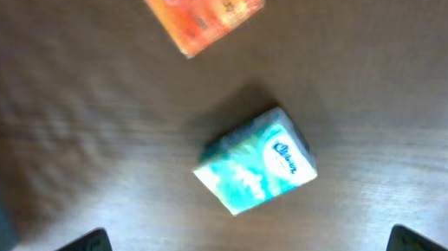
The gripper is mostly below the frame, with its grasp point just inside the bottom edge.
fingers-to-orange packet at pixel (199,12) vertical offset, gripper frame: up by 69 mm
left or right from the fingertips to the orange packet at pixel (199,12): left
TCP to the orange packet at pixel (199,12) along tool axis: 93 mm
